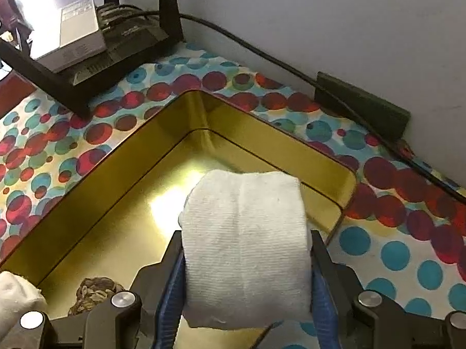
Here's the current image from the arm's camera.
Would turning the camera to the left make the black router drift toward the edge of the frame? no
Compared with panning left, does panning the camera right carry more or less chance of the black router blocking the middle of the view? less
